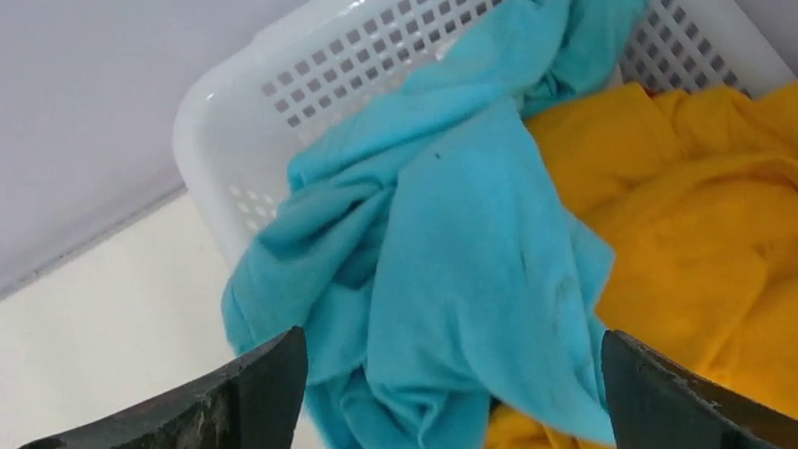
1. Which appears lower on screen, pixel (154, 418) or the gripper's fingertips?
pixel (154, 418)
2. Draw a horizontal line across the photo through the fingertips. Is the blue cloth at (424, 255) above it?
yes
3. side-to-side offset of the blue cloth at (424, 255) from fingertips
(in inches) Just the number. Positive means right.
-0.5
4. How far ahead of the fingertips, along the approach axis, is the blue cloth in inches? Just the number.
2.3
